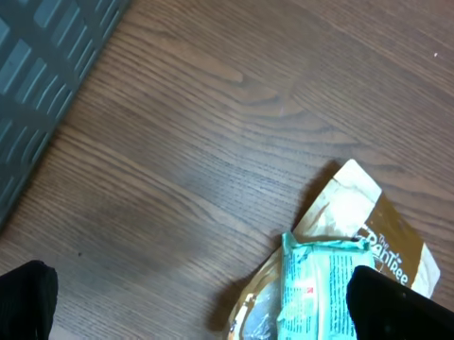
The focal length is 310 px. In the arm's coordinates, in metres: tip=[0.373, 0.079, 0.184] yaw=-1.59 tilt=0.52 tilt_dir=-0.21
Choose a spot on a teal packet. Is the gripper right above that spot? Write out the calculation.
Teal packet: pixel (319, 263)
Going straight down, the gripper lands at: (177, 217)
Offset right in the picture ~ 0.114 m
Offset up in the picture ~ -0.033 m
Picture right, in the arm's axes = (cos(yaw), sin(yaw)) = (cos(-1.59), sin(-1.59)) = (-0.019, -1.000)
Picture up, in the arm's axes = (-sin(yaw), cos(yaw)) = (1.000, -0.019)
Move = offset right * picture right + offset up * picture up = 0.114 * (-0.019, -1.000) + (-0.033) * (1.000, -0.019) = (-0.035, -0.113) m
Target = tip + move = (0.373, 0.079) + (-0.035, -0.113) = (0.338, -0.034) m
Distance to move = sqrt((-0.035)**2 + (-0.113)**2) = 0.118 m
Lined up (within 0.02 m)? 0.118 >= 0.02, so no
